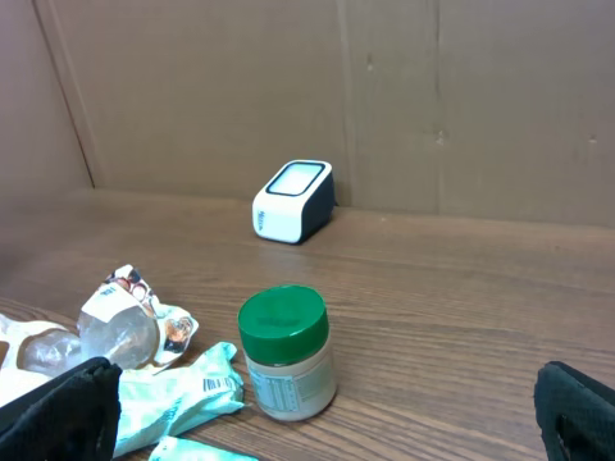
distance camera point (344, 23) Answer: approx. 59.0 centimeters
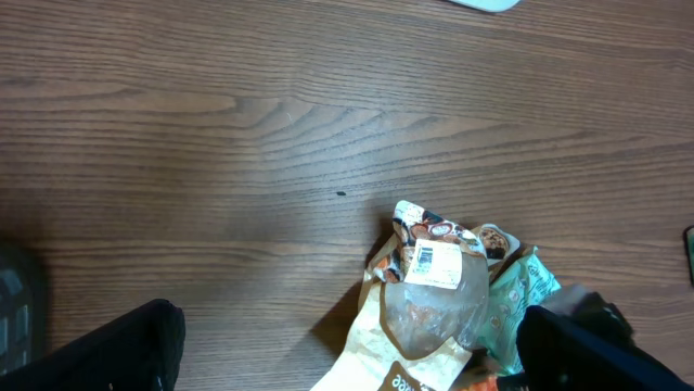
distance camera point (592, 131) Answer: approx. 38.2 centimeters
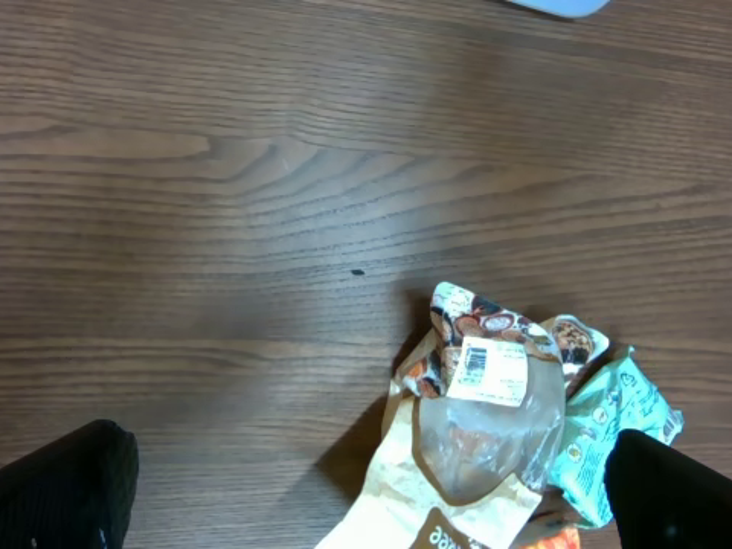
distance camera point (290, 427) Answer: approx. 31.8 centimeters
